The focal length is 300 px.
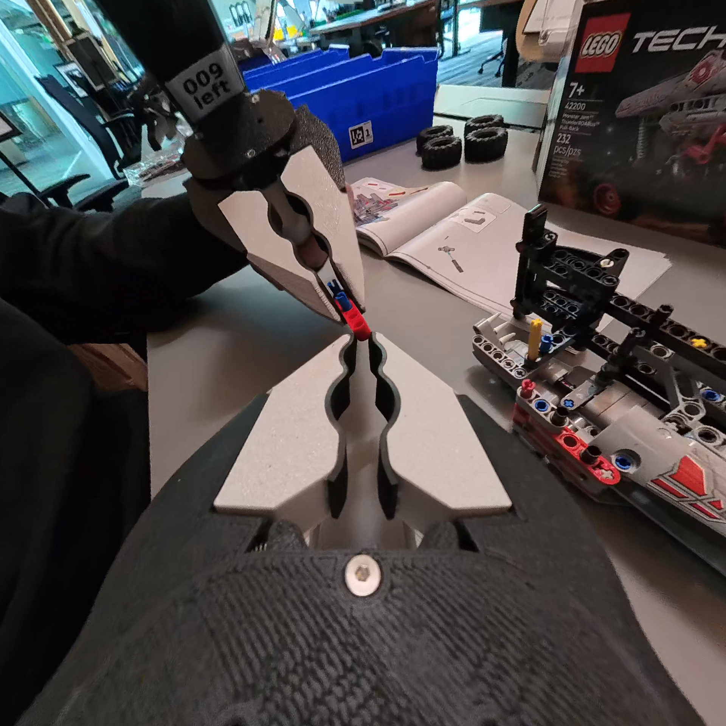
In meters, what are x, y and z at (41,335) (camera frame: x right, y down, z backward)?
(-0.254, -0.022, -0.241)

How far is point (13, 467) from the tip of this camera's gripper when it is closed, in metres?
0.23

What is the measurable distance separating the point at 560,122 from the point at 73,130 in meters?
6.40

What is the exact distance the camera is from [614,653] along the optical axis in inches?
1.65

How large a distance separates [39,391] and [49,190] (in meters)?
1.82

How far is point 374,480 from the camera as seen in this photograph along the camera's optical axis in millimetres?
172

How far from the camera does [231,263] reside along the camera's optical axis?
29.0 centimetres

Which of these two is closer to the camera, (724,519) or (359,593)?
(359,593)

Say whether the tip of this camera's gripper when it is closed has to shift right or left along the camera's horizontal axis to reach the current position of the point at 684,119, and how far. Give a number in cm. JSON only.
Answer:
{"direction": "right", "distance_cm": 22.5}

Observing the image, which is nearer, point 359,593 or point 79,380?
point 359,593

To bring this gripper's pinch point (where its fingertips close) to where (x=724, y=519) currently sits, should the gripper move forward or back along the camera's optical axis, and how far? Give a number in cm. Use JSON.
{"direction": "back", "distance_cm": 5.4}

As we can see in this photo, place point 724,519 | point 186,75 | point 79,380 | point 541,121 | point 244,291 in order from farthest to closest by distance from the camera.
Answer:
point 541,121 → point 244,291 → point 79,380 → point 186,75 → point 724,519

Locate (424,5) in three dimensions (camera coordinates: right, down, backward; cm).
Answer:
(52.7, -307.1, -261.4)

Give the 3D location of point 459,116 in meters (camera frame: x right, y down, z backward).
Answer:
(0.181, -0.463, -0.572)

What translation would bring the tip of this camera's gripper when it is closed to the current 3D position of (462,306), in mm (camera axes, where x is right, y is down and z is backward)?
(81, -32, -95)

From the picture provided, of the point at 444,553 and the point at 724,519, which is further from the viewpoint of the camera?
the point at 724,519

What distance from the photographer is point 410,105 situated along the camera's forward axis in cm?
50.3

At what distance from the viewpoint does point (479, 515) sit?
0.06 meters

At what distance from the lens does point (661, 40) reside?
7.98 inches

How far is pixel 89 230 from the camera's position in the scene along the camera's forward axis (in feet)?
0.90

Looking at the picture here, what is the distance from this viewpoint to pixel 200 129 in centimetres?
18.6

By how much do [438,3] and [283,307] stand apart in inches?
159.38

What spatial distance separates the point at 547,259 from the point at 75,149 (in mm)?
6273

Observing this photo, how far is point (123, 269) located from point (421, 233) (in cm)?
28.3

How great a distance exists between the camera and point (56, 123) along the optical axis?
13.399 feet

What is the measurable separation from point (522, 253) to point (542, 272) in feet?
0.05

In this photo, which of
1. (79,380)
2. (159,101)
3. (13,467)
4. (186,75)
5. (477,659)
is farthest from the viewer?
(159,101)
